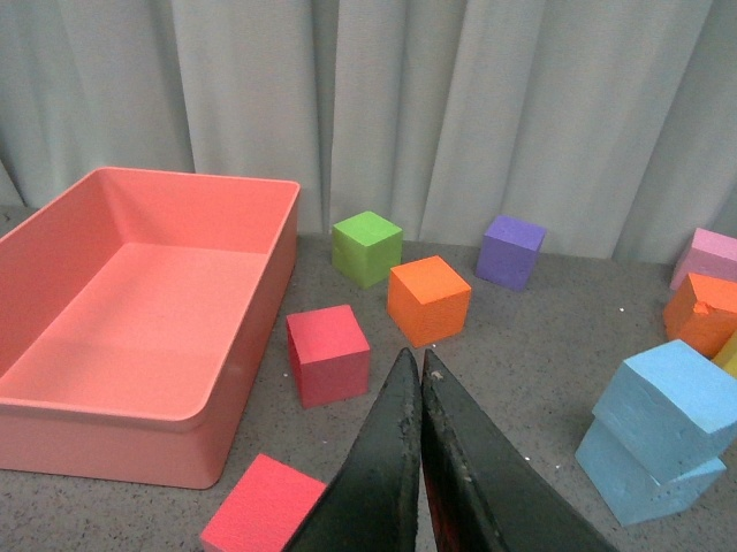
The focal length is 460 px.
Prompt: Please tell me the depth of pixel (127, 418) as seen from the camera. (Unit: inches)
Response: 10.5 in.

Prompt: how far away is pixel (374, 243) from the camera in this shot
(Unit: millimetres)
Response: 517 mm.

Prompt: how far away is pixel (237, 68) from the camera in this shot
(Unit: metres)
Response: 0.524 m.

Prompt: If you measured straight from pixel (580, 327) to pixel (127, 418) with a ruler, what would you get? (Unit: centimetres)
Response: 45.5 cm.

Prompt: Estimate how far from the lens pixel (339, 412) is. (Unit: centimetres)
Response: 40.4 cm.

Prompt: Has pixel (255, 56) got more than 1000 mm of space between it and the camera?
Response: No.

